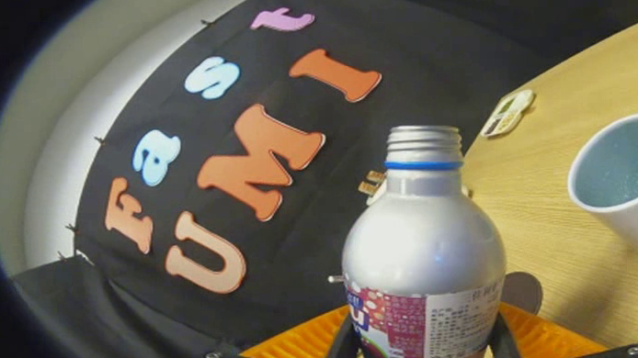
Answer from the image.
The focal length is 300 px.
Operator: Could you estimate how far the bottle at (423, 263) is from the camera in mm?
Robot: 85 mm
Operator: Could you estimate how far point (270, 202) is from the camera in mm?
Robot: 760 mm
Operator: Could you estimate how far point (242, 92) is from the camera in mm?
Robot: 769 mm
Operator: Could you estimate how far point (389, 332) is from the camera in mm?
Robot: 93 mm
